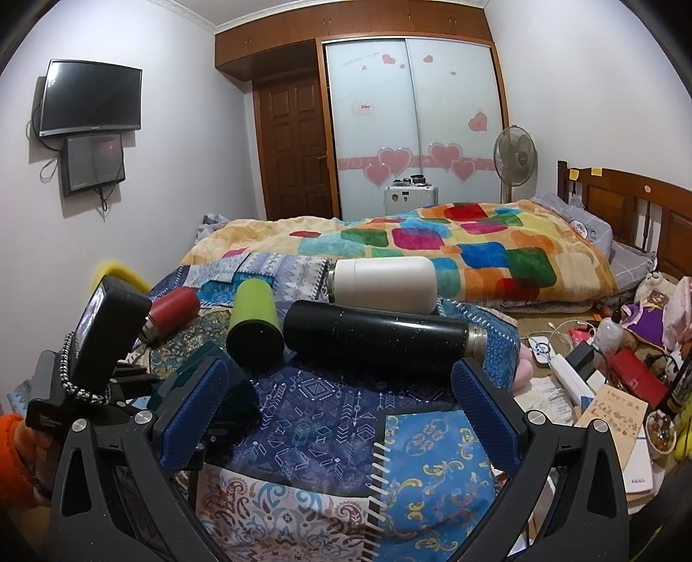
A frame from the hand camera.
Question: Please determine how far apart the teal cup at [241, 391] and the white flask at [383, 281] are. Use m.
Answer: Looks like 0.211 m.

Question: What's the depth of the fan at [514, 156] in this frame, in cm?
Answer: That's 132.4 cm.

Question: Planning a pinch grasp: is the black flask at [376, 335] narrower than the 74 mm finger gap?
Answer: Yep.

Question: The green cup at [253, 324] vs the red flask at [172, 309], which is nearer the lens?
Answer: It looks like the green cup is nearer.

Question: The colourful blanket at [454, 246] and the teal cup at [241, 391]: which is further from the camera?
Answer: My answer is the colourful blanket.

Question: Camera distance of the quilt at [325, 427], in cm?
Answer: That's 20.7 cm.

